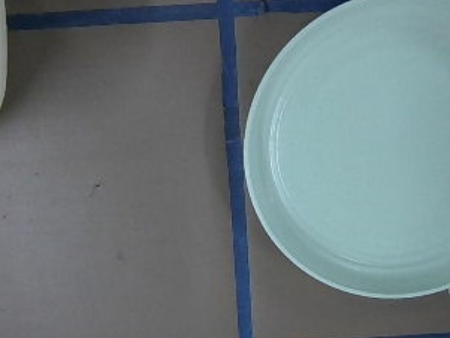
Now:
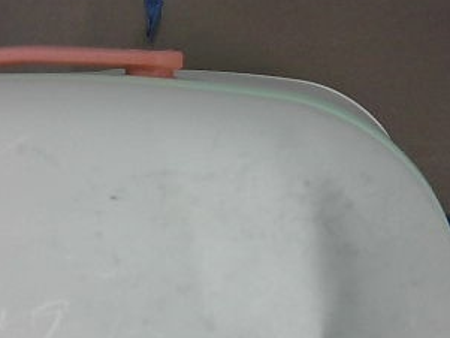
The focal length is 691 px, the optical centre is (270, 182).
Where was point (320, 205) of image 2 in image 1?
out of view
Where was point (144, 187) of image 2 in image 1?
out of view
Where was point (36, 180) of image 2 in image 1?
out of view
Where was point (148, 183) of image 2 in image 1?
out of view
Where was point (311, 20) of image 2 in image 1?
out of view
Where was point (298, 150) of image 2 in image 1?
out of view
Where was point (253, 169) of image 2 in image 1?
out of view
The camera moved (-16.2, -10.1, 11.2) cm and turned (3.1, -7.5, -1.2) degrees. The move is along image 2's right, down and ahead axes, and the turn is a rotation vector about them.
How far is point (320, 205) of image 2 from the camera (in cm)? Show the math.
In image 1: out of view, so can't triangulate
Estimated depth: about 16.1 cm
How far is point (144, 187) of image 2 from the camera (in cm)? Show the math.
In image 1: out of view, so can't triangulate
Estimated depth: about 16.3 cm
